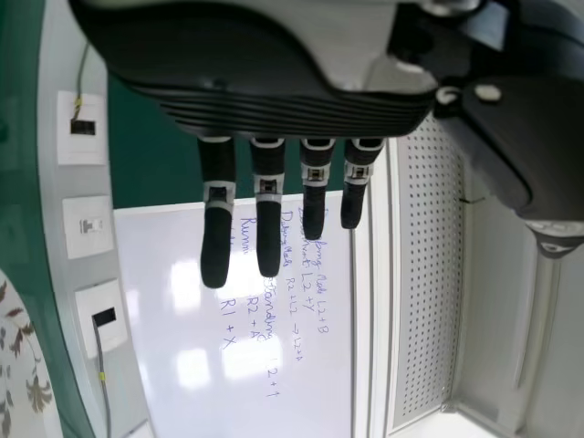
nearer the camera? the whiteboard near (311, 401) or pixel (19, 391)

pixel (19, 391)

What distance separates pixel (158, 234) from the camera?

roughly 51.4 centimetres

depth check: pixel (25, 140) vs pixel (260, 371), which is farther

pixel (260, 371)

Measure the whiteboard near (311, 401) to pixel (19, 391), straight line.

roughly 58.9 centimetres

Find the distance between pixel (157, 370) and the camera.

roughly 51.7 centimetres

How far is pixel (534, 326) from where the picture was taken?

roughly 72.0 centimetres

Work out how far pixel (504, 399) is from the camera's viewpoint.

roughly 78.9 centimetres

